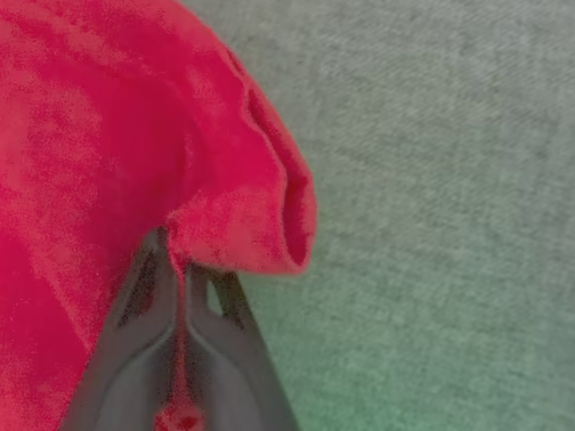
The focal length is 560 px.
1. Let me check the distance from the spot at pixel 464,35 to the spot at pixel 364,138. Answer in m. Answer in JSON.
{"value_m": 0.032}
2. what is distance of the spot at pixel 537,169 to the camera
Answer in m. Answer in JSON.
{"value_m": 0.131}
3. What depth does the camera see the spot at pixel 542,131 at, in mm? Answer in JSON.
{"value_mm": 131}
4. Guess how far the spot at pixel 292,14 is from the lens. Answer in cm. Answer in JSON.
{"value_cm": 12.5}
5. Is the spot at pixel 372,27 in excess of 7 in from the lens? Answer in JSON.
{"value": false}
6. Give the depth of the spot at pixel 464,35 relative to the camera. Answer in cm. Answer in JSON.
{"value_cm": 12.9}
